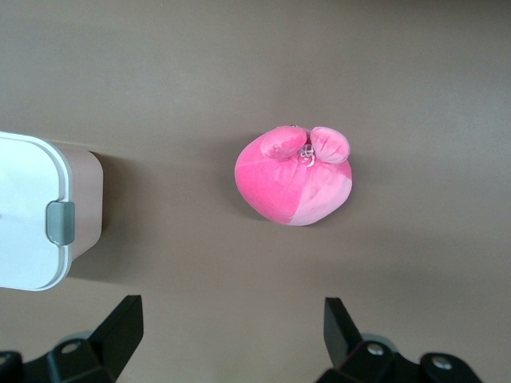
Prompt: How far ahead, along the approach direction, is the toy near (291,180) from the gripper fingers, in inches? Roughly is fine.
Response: 10

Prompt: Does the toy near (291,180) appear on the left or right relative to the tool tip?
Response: right

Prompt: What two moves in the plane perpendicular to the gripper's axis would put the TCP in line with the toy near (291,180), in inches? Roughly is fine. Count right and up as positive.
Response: (2, 2)

